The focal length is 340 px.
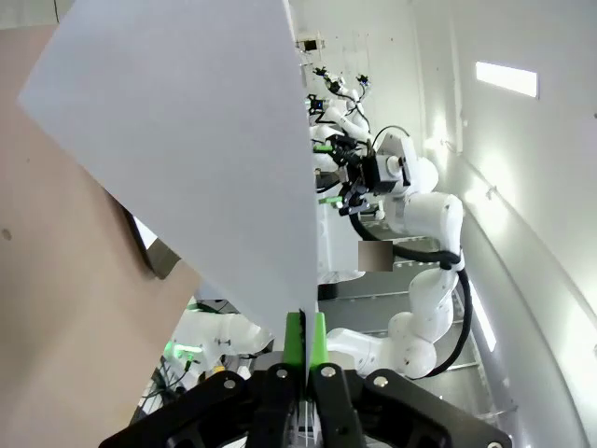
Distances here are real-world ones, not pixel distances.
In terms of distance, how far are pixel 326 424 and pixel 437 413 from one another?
0.102ft

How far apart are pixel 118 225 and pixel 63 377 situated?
261 mm

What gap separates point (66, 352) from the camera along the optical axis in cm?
35.3

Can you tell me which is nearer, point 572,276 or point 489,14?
point 572,276

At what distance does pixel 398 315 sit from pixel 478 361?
3.12 m

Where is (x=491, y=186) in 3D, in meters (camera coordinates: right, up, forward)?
(1.948, 0.390, 2.967)

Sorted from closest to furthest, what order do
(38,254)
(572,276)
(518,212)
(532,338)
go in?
(38,254) → (572,276) → (532,338) → (518,212)

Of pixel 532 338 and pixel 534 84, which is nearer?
pixel 534 84

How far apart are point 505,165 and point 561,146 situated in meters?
0.92

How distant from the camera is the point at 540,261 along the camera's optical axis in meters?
2.13

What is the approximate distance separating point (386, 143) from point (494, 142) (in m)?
2.80

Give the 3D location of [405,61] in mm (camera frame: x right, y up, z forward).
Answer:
(1716, 2585, 4688)

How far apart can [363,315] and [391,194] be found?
3.72m

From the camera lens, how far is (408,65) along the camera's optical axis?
15.475ft

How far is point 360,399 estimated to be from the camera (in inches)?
3.72

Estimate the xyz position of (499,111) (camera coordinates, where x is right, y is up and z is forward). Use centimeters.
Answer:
(184.0, 103.0, 254.3)

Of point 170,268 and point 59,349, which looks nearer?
point 59,349

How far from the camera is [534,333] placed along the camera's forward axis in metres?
2.17

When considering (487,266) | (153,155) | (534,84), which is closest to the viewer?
(153,155)

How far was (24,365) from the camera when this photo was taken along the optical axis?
278 millimetres

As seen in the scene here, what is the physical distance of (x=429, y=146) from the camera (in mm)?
5006

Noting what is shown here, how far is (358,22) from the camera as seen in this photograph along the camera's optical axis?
4482mm

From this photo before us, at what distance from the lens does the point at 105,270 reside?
46.2cm
